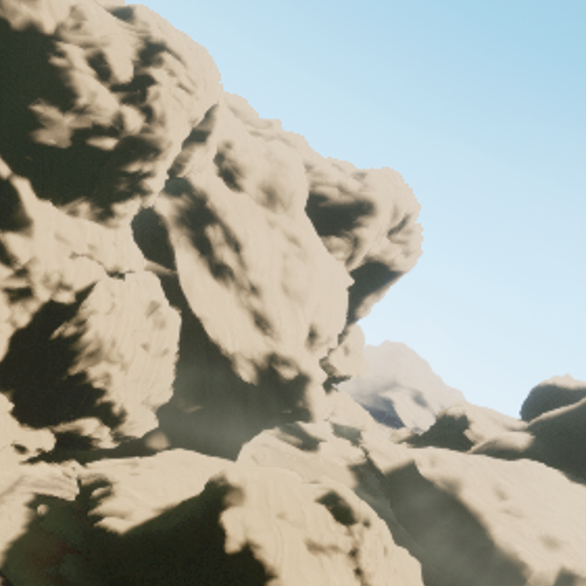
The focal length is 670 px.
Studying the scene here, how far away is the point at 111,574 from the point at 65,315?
23702 millimetres

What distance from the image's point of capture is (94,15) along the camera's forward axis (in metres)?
63.9

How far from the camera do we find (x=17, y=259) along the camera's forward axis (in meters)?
54.4

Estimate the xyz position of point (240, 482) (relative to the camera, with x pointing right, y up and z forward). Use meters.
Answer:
(-3.04, -11.30, 38.00)

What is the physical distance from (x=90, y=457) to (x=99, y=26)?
126 ft

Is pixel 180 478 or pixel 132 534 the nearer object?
pixel 132 534

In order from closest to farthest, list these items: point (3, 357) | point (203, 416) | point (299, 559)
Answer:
point (299, 559) → point (3, 357) → point (203, 416)

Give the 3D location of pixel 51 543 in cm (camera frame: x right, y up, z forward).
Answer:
(-1589, -1671, 4301)

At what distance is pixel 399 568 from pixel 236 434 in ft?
111

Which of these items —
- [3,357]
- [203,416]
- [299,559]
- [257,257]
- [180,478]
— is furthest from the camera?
[257,257]

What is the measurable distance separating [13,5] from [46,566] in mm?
43625

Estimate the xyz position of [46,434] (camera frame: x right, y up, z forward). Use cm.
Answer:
(-2055, -1246, 5702)

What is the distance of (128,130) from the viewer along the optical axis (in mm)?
60005

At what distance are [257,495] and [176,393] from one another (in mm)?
35544

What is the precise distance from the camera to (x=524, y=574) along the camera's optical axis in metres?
59.6

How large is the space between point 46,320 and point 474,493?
46.5 m

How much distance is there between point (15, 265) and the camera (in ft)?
178

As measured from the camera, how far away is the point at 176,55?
64412 mm

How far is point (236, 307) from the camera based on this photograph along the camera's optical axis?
78.8 meters

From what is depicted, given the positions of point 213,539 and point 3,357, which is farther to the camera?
point 3,357

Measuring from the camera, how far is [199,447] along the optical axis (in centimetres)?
7319

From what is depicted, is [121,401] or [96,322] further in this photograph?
[121,401]

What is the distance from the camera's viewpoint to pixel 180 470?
165 ft
